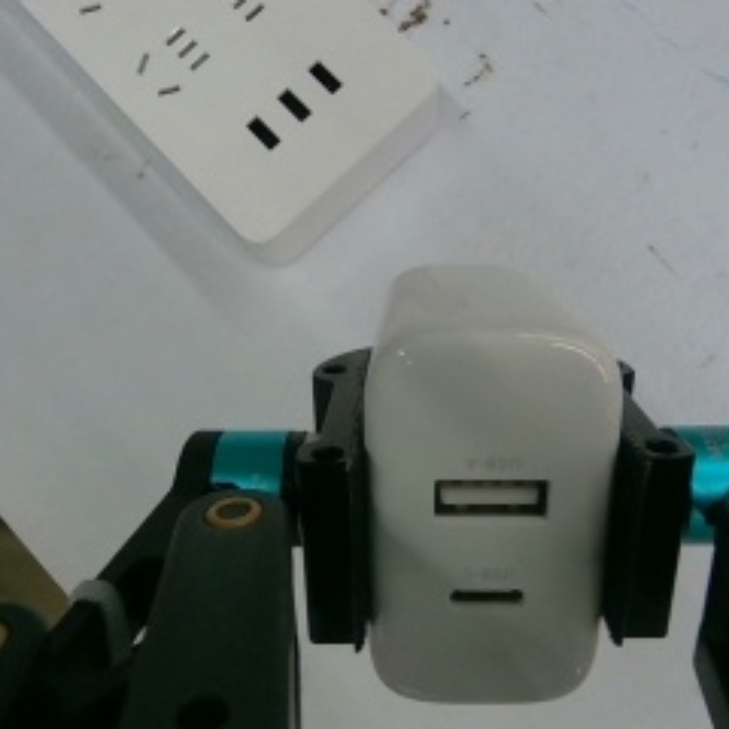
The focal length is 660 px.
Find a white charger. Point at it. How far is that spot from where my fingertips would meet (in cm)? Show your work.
Where the fingertips would meet: at (449, 402), depth ≈ 11.2 cm
White charger: at (493, 384), depth ≈ 7.5 cm
Ahead = object depth - fingertip depth = 7.5 - 11.2 = -3.7 cm
Right of the fingertips ≈ 0.2 cm
Down from the fingertips ≈ -0.4 cm
Straight-line distance = sqrt(ahead^2 + right^2 + down^2) = sqrt((-3.7)^2 + 0.2^2 + (-0.4)^2) = 3.7 cm
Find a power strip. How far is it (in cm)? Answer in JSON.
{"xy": [274, 92], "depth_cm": 21.7}
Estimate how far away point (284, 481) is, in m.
0.083
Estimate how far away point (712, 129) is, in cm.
24.5
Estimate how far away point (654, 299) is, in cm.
23.9
